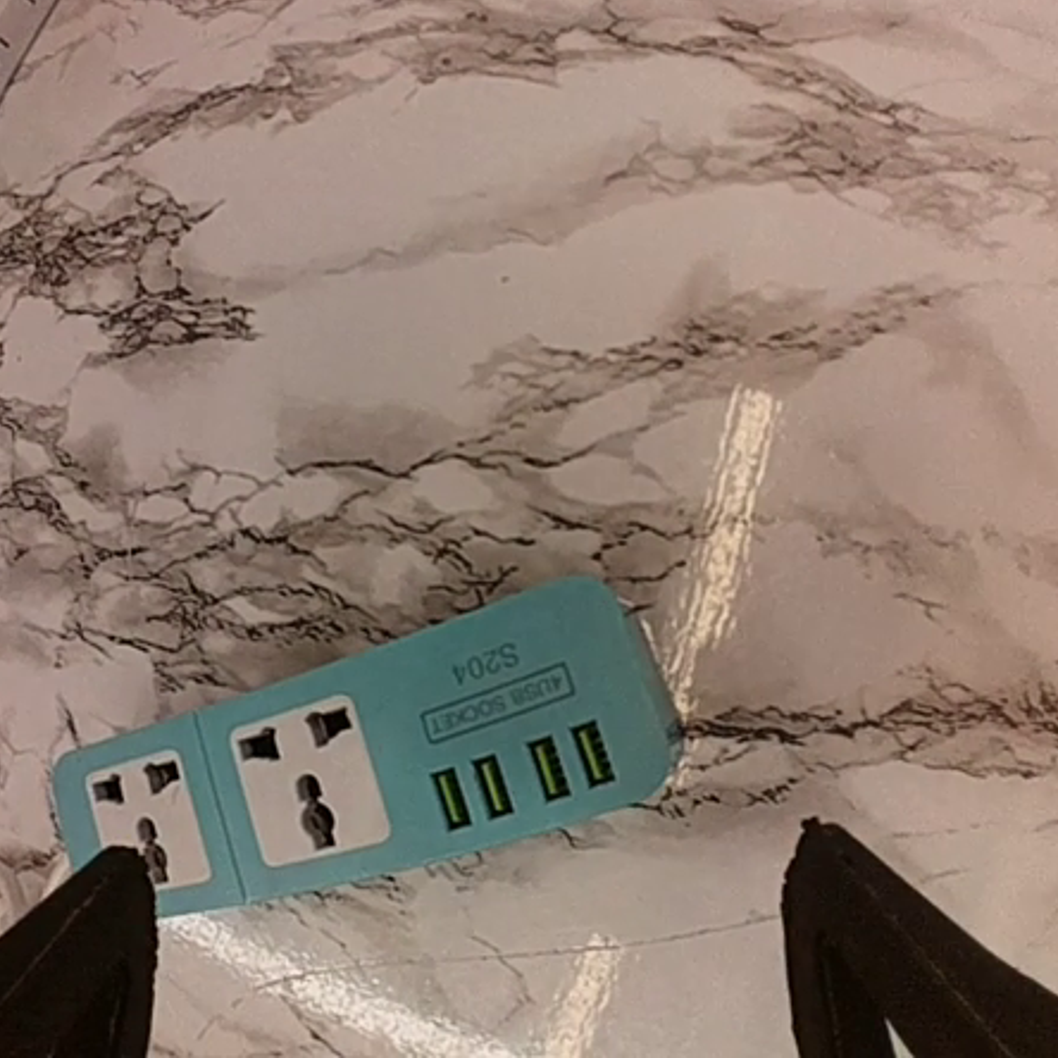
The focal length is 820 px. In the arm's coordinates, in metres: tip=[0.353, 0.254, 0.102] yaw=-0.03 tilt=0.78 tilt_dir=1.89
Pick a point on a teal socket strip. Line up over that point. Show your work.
Teal socket strip: at (513, 723)
Spot straight below the gripper: (566, 823)
Offset right in the image ≈ -0.011 m
Offset up in the image ≈ 0.021 m
Image right, in the arm's axes = (cos(yaw), sin(yaw)) = (cos(-0.03), sin(-0.03)) = (1.000, -0.030)
Image up, in the arm's axes = (-sin(yaw), cos(yaw)) = (0.030, 1.000)
Move = offset right × image right + offset up × image up = -0.011 × (1.000, -0.030) + 0.021 × (0.030, 1.000) = (-0.010, 0.021) m
Goal = tip + move = (0.353, 0.254) + (-0.010, 0.021) = (0.343, 0.275) m
Distance to move = √((-0.010)² + 0.021²) = 0.023 m
Lined up already (within 0.02 m)? 0.023 ≥ 0.02, so no
